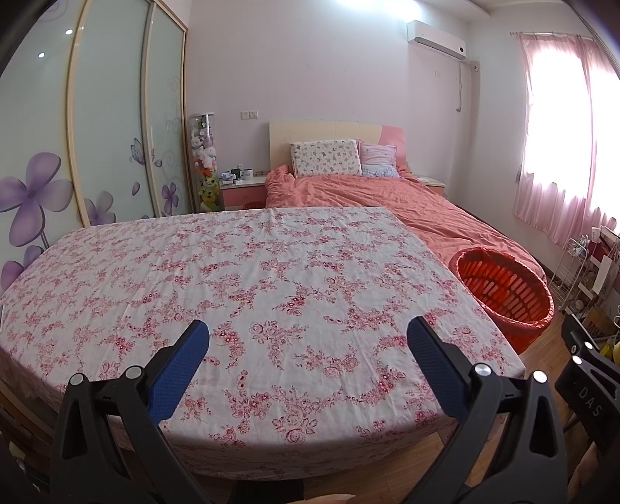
Guess how far pixel column 219, row 414 is from the lens. In metres, please. Digits only. 0.179
Out of pixel column 338, row 195 and pixel column 229, row 338, which is closer in? pixel column 229, row 338
How far is pixel column 338, row 195 to pixel column 507, row 213? In metres, please. Digits only. 2.178
Straight-line distance, pixel column 229, row 338 to pixel column 441, row 246? In metres, please. Digits only. 1.046
distance from camera to pixel column 112, row 287? In metres, please. Digits only. 0.326
